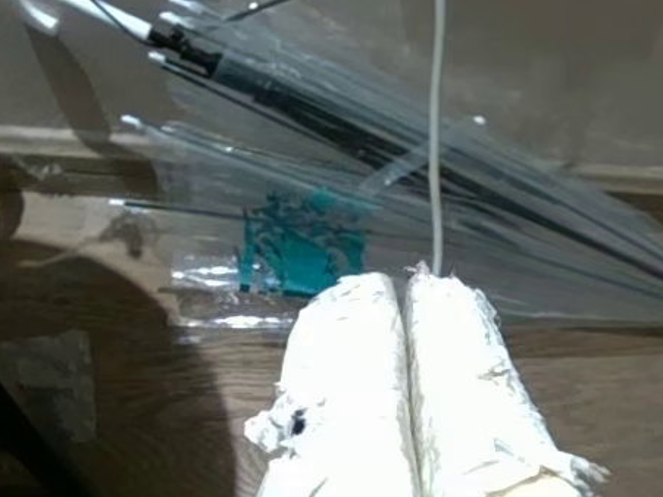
Please tell me the depth of pixel (59, 193) as seen from the camera. Use a full sentence.
Seen from the camera, pixel (59, 193) lies at a depth of 86.6 cm.
Camera distance of pixel (305, 258)? Use a full sentence.
From the viewpoint of this photo, pixel (305, 258) is 76.1 cm away.
What is the distance between the camera and pixel (234, 435)? Tell me briefly.
The z-distance from the camera to pixel (234, 435) is 76.9 cm.
What's the camera depth reading for pixel (469, 140)? Tell me briefly.
Pixel (469, 140) lies at roughly 72.9 cm from the camera.
How far does the camera sit from pixel (588, 360)? Tell me briefly.
The distance from the camera to pixel (588, 360) is 76.6 cm.
I want to know how far pixel (143, 43) is from the camera. Use a full sentence.
The estimated depth of pixel (143, 43) from the camera is 71.3 cm.
Can you tell if pixel (368, 140) is more than 100 cm away from the camera? Write 1 for yes and 0 for no.
0
